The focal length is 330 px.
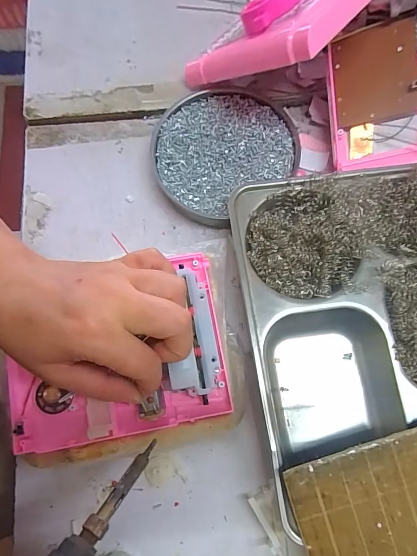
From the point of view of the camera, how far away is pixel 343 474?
20.4 cm

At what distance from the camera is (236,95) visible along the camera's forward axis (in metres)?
0.364

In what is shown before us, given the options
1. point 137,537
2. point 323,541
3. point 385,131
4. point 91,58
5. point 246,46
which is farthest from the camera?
point 91,58

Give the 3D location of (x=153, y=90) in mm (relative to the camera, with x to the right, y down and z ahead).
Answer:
(-56, -185, 387)

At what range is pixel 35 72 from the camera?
0.400 metres

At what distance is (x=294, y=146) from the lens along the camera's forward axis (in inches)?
13.47

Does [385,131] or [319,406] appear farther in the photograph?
[385,131]

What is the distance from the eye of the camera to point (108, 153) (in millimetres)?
373

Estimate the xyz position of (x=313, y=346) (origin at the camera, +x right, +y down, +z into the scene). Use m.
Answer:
(0.092, 0.062, 0.284)

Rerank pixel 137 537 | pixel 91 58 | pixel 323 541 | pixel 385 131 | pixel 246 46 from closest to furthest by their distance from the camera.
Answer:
pixel 323 541 < pixel 137 537 < pixel 246 46 < pixel 385 131 < pixel 91 58

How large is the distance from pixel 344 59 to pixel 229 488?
1.281ft

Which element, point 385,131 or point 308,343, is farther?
point 385,131

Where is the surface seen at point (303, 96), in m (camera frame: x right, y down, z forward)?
(0.097, -0.178, 0.380)

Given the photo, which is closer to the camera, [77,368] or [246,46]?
[77,368]

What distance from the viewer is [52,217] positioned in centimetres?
34.9

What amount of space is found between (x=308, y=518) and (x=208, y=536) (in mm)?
92

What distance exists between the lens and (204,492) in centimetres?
25.1

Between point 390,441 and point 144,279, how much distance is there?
0.650ft

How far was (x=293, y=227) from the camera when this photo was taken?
0.946ft

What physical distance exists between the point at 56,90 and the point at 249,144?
210 mm

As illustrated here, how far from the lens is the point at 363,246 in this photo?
27.7 centimetres

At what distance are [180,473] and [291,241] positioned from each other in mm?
214

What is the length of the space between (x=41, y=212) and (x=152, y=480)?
275mm
